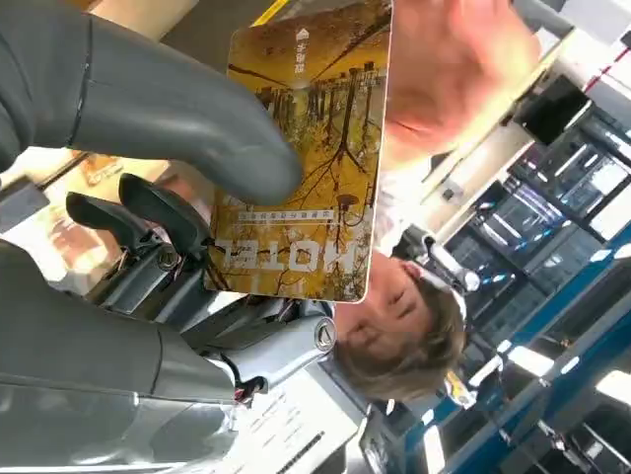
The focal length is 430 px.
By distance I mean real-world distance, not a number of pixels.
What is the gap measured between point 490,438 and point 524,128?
7.914 feet

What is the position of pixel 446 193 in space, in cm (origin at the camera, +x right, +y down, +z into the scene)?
(86.2, -29.0, 287.2)

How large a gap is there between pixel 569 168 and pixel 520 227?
2.662 feet

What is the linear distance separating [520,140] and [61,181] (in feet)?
9.408

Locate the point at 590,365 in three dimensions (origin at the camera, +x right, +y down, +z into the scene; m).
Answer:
(2.045, 0.962, 3.251)

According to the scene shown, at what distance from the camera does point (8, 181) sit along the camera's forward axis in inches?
18.41

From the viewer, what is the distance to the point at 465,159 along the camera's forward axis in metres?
2.869

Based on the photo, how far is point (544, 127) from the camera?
2.805 meters

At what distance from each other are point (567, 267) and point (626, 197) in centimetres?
92.3

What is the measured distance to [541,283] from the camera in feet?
15.559

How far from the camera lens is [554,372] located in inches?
126.95

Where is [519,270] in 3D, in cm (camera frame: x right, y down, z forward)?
(226.4, 37.0, 485.0)

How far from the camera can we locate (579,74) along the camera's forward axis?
273.0 cm

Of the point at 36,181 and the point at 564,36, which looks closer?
the point at 36,181

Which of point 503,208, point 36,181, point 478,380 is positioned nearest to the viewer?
point 36,181

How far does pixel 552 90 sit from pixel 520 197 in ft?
7.619

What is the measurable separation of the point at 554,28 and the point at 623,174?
3.010m

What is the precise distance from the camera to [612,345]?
10.621 feet

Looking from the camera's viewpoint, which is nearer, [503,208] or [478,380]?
[478,380]

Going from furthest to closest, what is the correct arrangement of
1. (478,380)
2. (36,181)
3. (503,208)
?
(503,208) > (478,380) > (36,181)

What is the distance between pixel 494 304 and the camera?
4.865 metres

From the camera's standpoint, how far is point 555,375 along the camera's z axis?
3.208 meters
